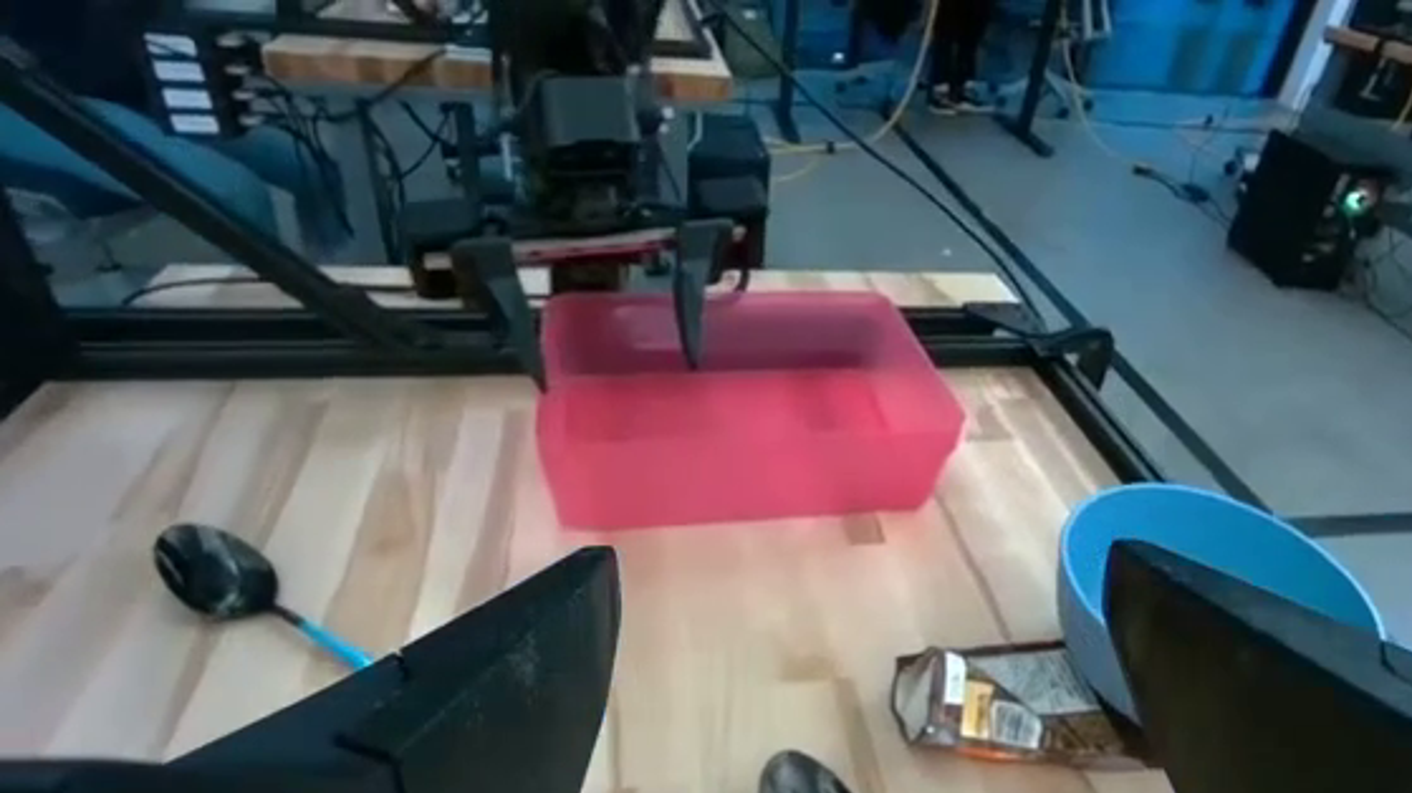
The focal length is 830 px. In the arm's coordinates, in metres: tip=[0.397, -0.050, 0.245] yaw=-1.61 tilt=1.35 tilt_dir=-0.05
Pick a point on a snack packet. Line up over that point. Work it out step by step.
Snack packet: pixel (996, 708)
Spot straight below the gripper: below the picture
Gap right in the picture ≈ 0.089 m
Gap up in the picture ≈ 0.170 m
Picture right, in the arm's axes = (cos(yaw), sin(yaw)) = (cos(-1.61), sin(-1.61)) = (-0.039, -0.999)
Picture up, in the arm's axes = (-sin(yaw), cos(yaw)) = (0.999, -0.039)
Move = gap right * picture right + gap up * picture up = 0.089 * (-0.039, -0.999) + 0.170 * (0.999, -0.039) = (0.166, -0.096) m
Goal = tip + move = (0.397, -0.050) + (0.166, -0.096) = (0.563, -0.146) m
Distance to move = sqrt(0.166^2 + (-0.096)^2) = 0.192 m
Lined up before the move (within 0.02 m)? 0.192 >= 0.02, so no
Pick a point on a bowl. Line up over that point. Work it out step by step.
Bowl: pixel (1233, 529)
Spot straight below the gripper: below the picture
Gap right in the picture ≈ 0.232 m
Gap up in the picture ≈ 0.266 m
Picture right, in the arm's axes = (cos(yaw), sin(yaw)) = (cos(-1.61), sin(-1.61)) = (-0.039, -0.999)
Picture up, in the arm's axes = (-sin(yaw), cos(yaw)) = (0.999, -0.039)
Move = gap right * picture right + gap up * picture up = 0.232 * (-0.039, -0.999) + 0.266 * (0.999, -0.039) = (0.257, -0.242) m
Goal = tip + move = (0.397, -0.050) + (0.257, -0.242) = (0.654, -0.292) m
Distance to move = sqrt(0.257^2 + (-0.242)^2) = 0.353 m
Lined up before the move (within 0.02 m)? 0.353 >= 0.02, so no
